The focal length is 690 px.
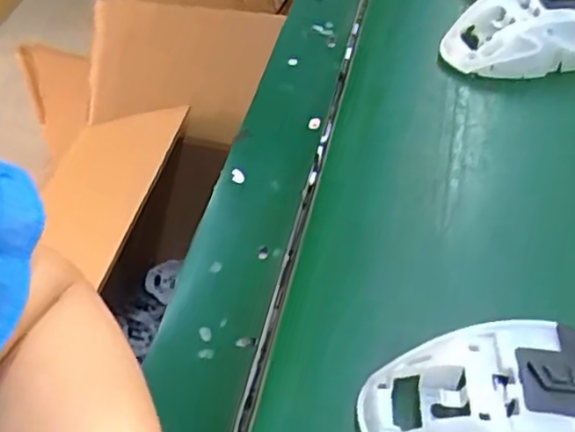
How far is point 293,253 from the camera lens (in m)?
0.36

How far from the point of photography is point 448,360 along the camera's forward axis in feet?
0.93

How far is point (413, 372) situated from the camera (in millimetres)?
291

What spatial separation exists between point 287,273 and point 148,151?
706 millimetres

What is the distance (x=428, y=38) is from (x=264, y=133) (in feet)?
0.47

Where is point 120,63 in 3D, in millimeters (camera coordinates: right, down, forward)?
(-249, -226, 1002)

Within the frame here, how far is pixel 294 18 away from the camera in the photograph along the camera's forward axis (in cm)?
49.4

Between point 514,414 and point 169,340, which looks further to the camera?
point 169,340

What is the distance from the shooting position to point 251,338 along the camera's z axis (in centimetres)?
31.8

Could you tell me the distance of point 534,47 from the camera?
1.407ft

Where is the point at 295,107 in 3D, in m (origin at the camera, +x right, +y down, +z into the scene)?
(0.005, -0.067, 0.426)

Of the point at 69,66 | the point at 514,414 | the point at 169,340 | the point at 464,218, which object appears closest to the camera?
the point at 514,414

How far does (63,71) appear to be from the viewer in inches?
40.42

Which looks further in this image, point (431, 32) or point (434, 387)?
point (431, 32)

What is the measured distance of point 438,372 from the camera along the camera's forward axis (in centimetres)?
28.4

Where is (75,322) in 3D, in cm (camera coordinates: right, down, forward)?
(-8.4, 4.2, 26.9)

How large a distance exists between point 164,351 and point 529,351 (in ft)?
0.51

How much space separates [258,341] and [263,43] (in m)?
0.61

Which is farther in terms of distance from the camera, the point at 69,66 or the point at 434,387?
the point at 69,66

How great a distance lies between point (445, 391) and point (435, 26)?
0.927 feet

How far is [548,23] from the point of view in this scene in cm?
42.9

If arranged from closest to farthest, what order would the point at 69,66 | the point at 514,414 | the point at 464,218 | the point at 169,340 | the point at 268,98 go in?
1. the point at 514,414
2. the point at 169,340
3. the point at 464,218
4. the point at 268,98
5. the point at 69,66

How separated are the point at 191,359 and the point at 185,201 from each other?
467 mm
